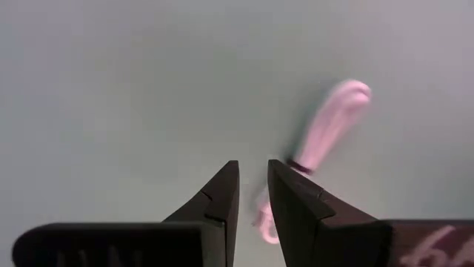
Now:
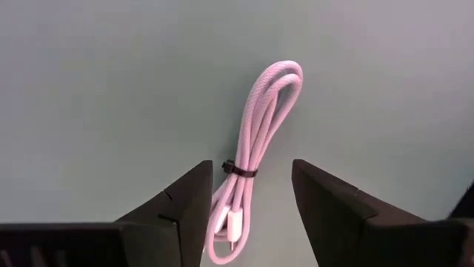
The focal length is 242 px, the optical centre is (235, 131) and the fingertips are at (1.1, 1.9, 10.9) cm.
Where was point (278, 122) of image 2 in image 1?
[341, 132]
